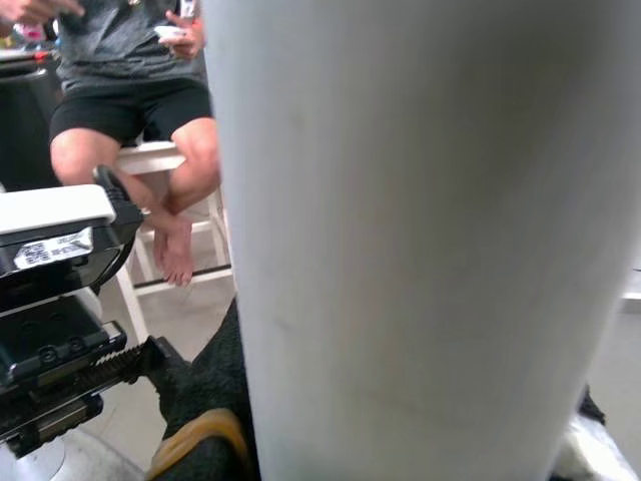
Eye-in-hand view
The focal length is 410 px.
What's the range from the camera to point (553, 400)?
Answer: 0.059m
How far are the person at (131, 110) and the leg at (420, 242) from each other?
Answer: 1.054m
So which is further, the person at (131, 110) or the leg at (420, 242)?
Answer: the person
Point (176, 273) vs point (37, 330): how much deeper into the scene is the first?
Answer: 0.784m
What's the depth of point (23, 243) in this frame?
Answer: 0.143m
